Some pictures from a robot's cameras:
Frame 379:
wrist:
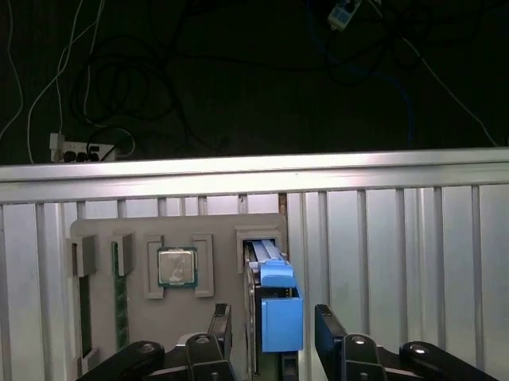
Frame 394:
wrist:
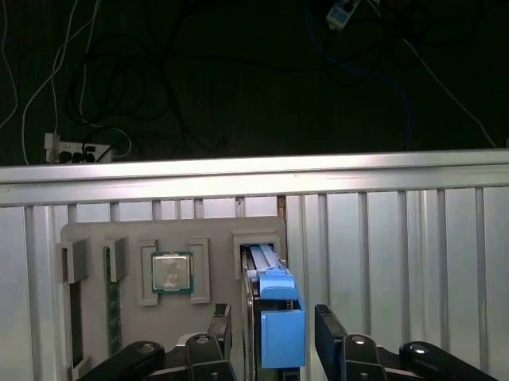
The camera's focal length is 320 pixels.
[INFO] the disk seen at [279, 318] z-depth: 0.144 m
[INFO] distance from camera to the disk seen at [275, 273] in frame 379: 0.160 m
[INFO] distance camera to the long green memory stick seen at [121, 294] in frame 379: 0.288 m
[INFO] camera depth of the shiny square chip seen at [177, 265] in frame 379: 0.290 m
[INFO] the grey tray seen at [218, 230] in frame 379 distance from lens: 0.303 m
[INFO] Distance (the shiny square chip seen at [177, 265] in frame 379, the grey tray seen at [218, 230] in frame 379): 0.051 m
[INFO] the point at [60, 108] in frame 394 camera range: 1.115 m
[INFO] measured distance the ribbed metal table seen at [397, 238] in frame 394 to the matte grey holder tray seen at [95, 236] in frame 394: 0.287 m
